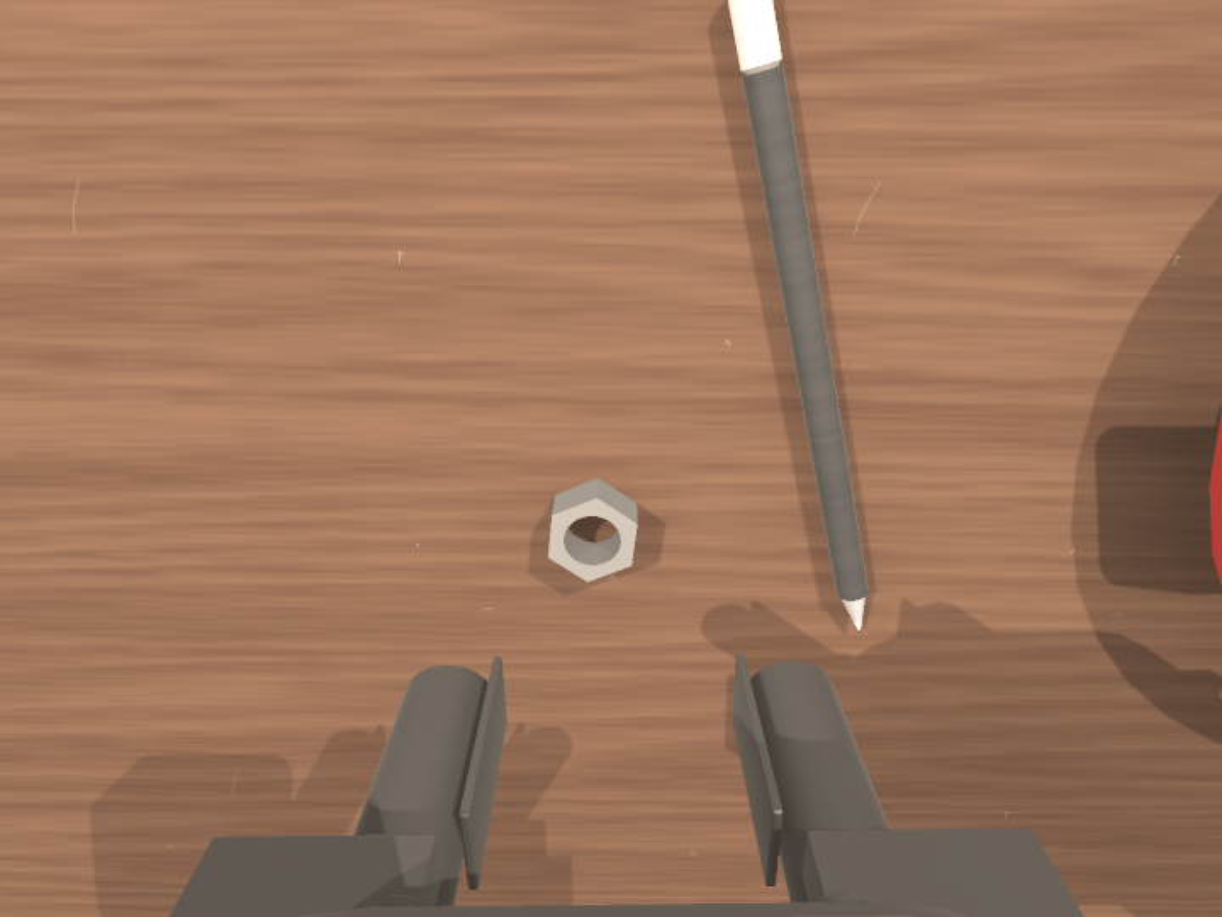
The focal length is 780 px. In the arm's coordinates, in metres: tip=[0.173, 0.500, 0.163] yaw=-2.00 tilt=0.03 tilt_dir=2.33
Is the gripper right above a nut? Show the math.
Nut: pixel (593, 552)
Where the gripper would land: (620, 473)
Gap right in the image ≈ -0.007 m
Gap up in the image ≈ -0.019 m
Image right, in the arm's axes = (cos(yaw), sin(yaw)) = (cos(-2.00), sin(-2.00)) = (-0.416, -0.909)
Image up, in the arm's axes = (-sin(yaw), cos(yaw)) = (0.909, -0.416)
Move = gap right · image right + gap up · image up = -0.007 · (-0.416, -0.909) + (-0.019) · (0.909, -0.416) = (-0.014, 0.014) m
Target = tip + move = (0.173, 0.500) + (-0.014, 0.014) = (0.159, 0.514) m
Length of the move = √((-0.014)² + 0.014²) = 0.01980 m
Lined up (within 0.02 m)? 0.01980 < 0.02, so yes
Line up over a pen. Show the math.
Pen: pixel (800, 289)
Where the gripper would land: (620, 473)
Gap right in the image ≈ 0.036 m
Gap up in the image ≈ 0.044 m
Image right, in the arm's axes = (cos(yaw), sin(yaw)) = (cos(-2.00), sin(-2.00)) = (-0.416, -0.909)
Image up, in the arm's axes = (-sin(yaw), cos(yaw)) = (0.909, -0.416)
Move = gap right · image right + gap up · image up = 0.036 · (-0.416, -0.909) + 0.044 · (0.909, -0.416) = (0.025, -0.051) m
Target = tip + move = (0.173, 0.500) + (0.025, -0.051) = (0.198, 0.449) m
Length of the move = √(0.025² + (-0.051)²) = 0.057 m
Lined up already (within 0.02 m)? 0.057 ≥ 0.02, so no
